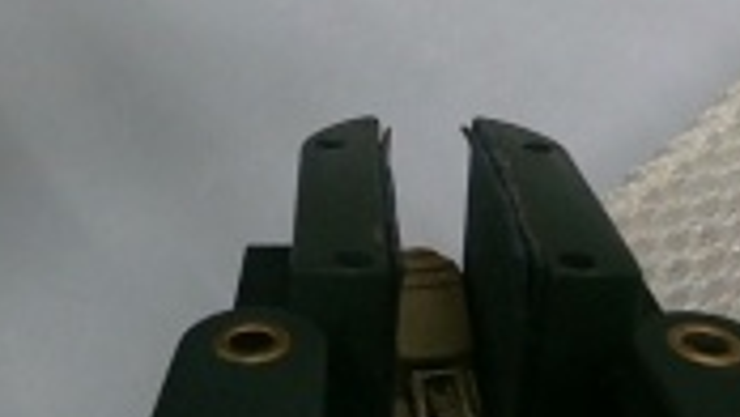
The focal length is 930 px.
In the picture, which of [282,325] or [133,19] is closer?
[282,325]

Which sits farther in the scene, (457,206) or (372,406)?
(457,206)

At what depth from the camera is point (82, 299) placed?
14.4 centimetres

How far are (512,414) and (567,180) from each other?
0.078ft

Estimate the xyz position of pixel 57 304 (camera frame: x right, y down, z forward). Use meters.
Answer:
(-0.049, 0.015, 0.144)

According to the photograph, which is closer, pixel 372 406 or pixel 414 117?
pixel 372 406

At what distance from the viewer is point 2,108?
0.17m

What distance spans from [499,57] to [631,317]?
0.10m

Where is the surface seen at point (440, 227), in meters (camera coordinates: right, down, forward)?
(0.011, 0.003, 0.146)

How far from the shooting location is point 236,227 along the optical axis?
149mm

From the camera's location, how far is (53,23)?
0.18 m

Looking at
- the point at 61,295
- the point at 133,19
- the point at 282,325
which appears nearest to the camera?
the point at 282,325

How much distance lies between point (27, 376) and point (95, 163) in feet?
0.13

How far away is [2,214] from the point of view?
15.3 centimetres

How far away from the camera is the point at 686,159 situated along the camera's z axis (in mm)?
142

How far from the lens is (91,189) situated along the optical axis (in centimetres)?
15.5

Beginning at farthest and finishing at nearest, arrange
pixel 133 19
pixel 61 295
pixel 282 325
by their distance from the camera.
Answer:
pixel 133 19 → pixel 61 295 → pixel 282 325

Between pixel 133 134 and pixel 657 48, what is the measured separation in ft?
0.31

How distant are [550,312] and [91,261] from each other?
0.09 meters

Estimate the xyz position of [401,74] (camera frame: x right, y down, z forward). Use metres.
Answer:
(0.006, -0.024, 0.164)

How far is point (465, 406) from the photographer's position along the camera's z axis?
0.09m

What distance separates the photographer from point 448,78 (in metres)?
0.16
